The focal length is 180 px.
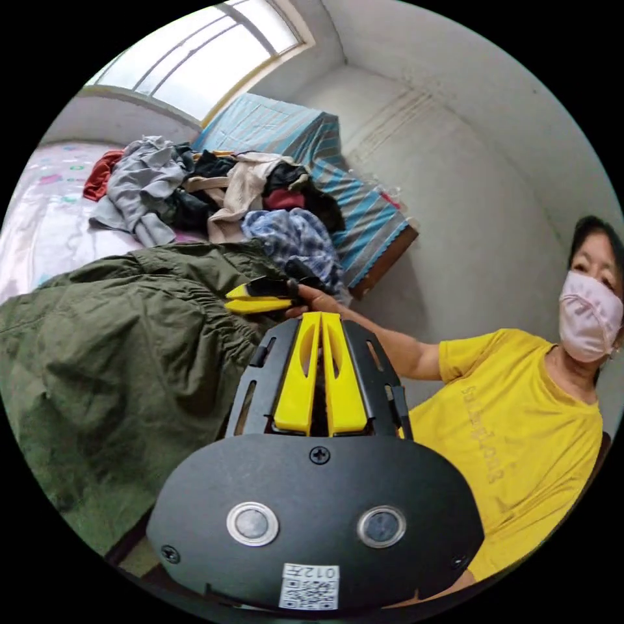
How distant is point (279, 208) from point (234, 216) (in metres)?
0.27

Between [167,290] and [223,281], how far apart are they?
12.7 centimetres

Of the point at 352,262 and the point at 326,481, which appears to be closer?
the point at 326,481

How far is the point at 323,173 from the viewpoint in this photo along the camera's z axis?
104.4 centimetres

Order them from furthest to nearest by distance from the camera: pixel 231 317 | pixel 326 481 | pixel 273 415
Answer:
1. pixel 231 317
2. pixel 273 415
3. pixel 326 481

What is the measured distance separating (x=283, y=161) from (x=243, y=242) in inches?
26.13

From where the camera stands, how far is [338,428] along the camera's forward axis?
0.200 feet

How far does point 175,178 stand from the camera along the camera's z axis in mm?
448

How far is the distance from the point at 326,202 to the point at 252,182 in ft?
1.41

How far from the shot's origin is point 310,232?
0.70 meters

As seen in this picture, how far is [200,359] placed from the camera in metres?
0.21

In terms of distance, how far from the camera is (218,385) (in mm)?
220

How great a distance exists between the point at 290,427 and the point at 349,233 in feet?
3.95

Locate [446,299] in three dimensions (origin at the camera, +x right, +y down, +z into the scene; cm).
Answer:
(115.8, -15.9, 134.4)

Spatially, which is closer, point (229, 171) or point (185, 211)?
point (185, 211)

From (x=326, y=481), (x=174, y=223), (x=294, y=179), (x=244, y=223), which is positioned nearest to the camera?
(x=326, y=481)

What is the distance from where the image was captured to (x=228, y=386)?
22.4 cm

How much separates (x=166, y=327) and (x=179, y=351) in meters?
0.05

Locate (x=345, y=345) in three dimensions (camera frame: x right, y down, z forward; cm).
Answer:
(1.7, 1.5, 9.7)

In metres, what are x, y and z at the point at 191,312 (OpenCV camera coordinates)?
(-0.202, -0.009, 0.265)

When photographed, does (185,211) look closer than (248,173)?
Yes

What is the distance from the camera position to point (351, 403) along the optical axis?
69 millimetres

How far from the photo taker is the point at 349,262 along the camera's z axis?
1.12 metres
